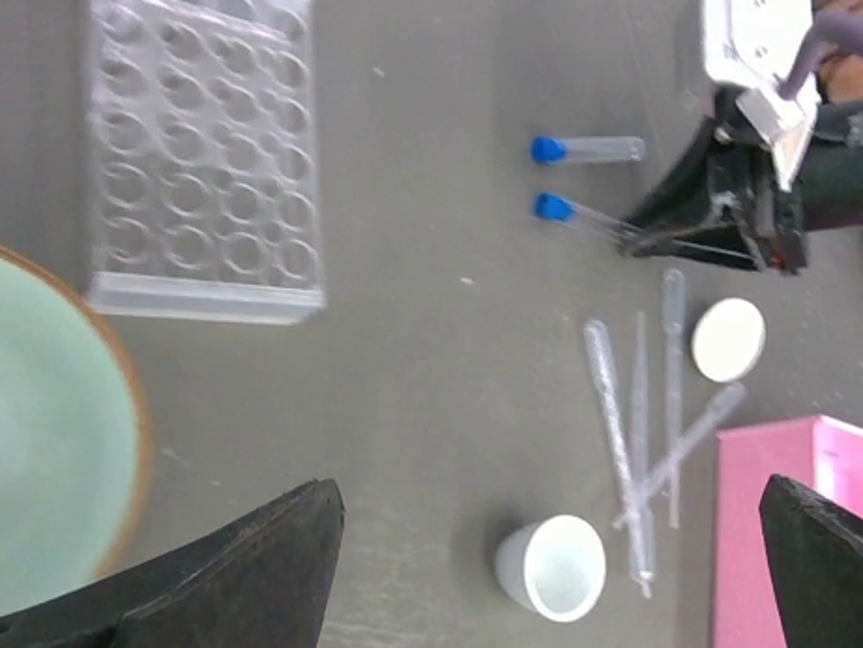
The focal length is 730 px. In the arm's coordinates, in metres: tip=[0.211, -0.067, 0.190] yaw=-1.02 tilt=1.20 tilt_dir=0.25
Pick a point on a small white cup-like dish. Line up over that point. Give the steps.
Small white cup-like dish: at (553, 560)
Where the gripper would land: (278, 530)
Error right in the picture ≈ 0.125 m
Error up in the picture ≈ -0.010 m
Picture right, in the arm's axes = (cos(yaw), sin(yaw)) = (cos(-1.02), sin(-1.02)) = (0.523, -0.852)
Picture up, in the arm's axes = (-sin(yaw), cos(yaw)) = (0.852, 0.523)
Move = error right * picture right + error up * picture up = 0.125 * (0.523, -0.852) + (-0.010) * (0.852, 0.523) = (0.057, -0.112) m
Goal = tip + move = (0.211, -0.067) + (0.057, -0.112) = (0.268, -0.179) m
Length of the move = sqrt(0.057^2 + (-0.112)^2) = 0.126 m
Lined up before the move (within 0.02 m)? 0.126 >= 0.02, so no
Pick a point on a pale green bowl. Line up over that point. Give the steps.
Pale green bowl: at (40, 411)
Where the gripper would land: (278, 530)
Error right in the picture ≈ -0.085 m
Error up in the picture ≈ 0.031 m
Picture right, in the arm's axes = (cos(yaw), sin(yaw)) = (cos(-1.02), sin(-1.02)) = (0.523, -0.852)
Picture up, in the arm's axes = (-sin(yaw), cos(yaw)) = (0.852, 0.523)
Move = error right * picture right + error up * picture up = -0.085 * (0.523, -0.852) + 0.031 * (0.852, 0.523) = (-0.018, 0.089) m
Goal = tip + move = (0.211, -0.067) + (-0.018, 0.089) = (0.193, 0.022) m
Length of the move = sqrt((-0.018)^2 + 0.089^2) = 0.091 m
Lined up before the move (within 0.02 m)? 0.091 >= 0.02, so no
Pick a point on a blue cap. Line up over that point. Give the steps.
Blue cap: at (547, 148)
Where the gripper would land: (278, 530)
Error right in the picture ≈ 0.119 m
Error up in the picture ≈ 0.205 m
Picture right, in the arm's axes = (cos(yaw), sin(yaw)) = (cos(-1.02), sin(-1.02)) = (0.523, -0.852)
Picture up, in the arm's axes = (-sin(yaw), cos(yaw)) = (0.852, 0.523)
Move = error right * picture right + error up * picture up = 0.119 * (0.523, -0.852) + 0.205 * (0.852, 0.523) = (0.237, 0.006) m
Goal = tip + move = (0.211, -0.067) + (0.237, 0.006) = (0.448, -0.061) m
Length of the move = sqrt(0.237^2 + 0.006^2) = 0.237 m
Lined up before the move (within 0.02 m)? 0.237 >= 0.02, so no
